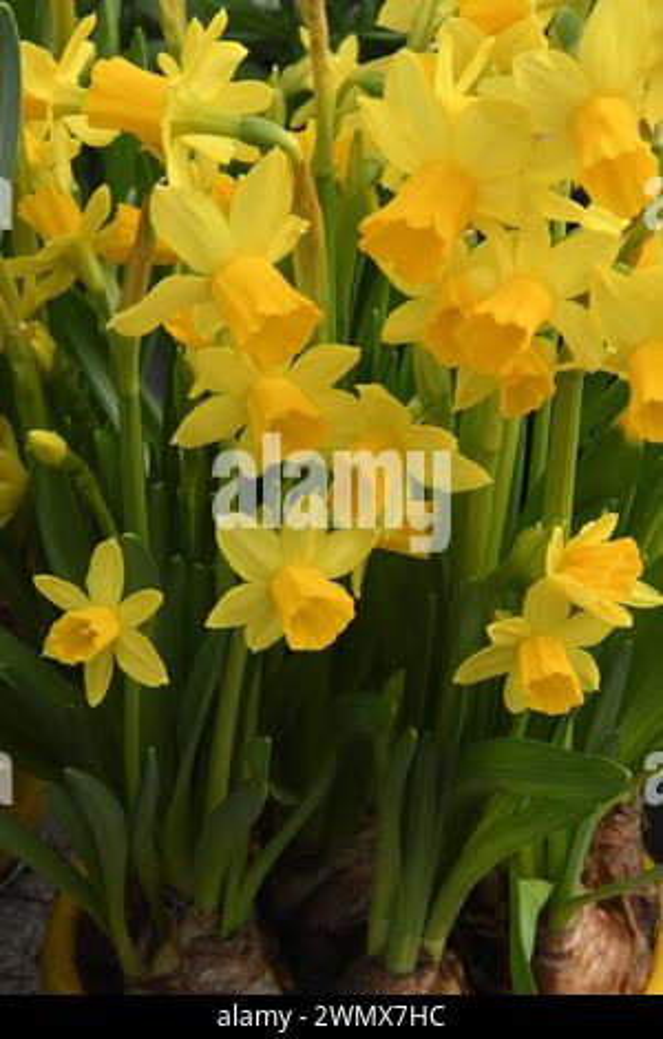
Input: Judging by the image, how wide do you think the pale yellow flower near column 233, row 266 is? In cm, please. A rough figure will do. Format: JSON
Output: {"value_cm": 5}
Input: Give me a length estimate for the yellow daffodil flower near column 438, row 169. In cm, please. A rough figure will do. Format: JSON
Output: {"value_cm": 6}
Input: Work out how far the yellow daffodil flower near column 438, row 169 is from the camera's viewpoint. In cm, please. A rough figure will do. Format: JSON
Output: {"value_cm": 60}
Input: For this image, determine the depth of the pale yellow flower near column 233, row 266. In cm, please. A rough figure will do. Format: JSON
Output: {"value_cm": 61}
